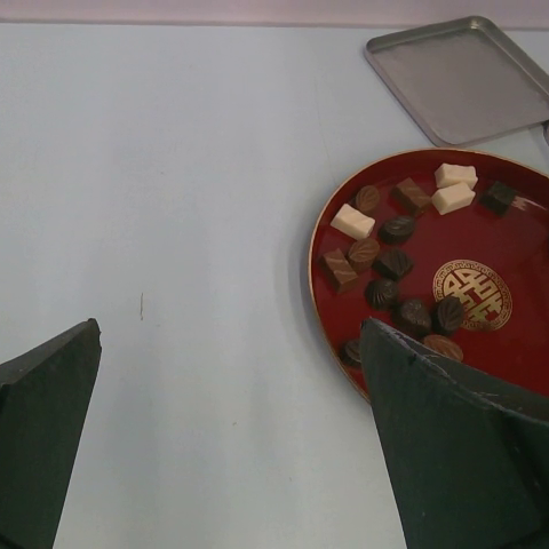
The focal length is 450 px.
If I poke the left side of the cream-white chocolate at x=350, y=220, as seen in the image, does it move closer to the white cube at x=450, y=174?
Yes.
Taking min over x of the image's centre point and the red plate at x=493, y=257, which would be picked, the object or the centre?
The centre.
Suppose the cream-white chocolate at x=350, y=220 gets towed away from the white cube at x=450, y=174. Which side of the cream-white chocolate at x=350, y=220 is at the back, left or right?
Right.
